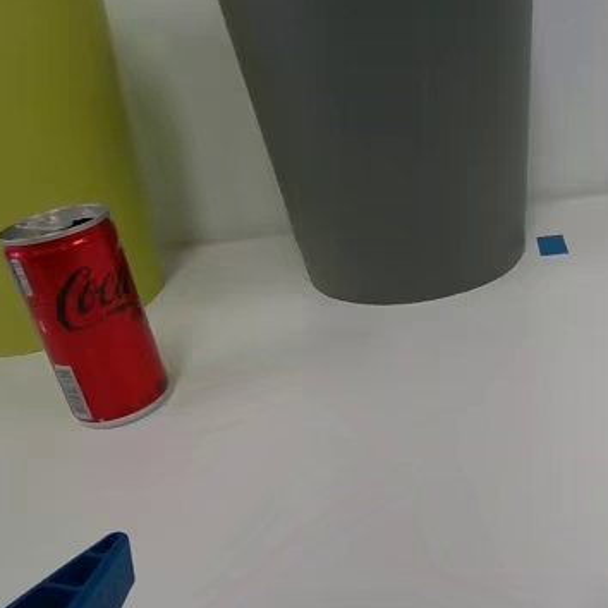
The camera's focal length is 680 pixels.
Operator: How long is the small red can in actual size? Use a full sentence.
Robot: The estimated length of the small red can is 11.1 centimeters.
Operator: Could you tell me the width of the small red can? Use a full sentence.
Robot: The physical width of the small red can comes out to 4.9 centimeters.
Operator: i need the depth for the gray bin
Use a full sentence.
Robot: The estimated depth of the gray bin from the camera is 35.6 centimeters.
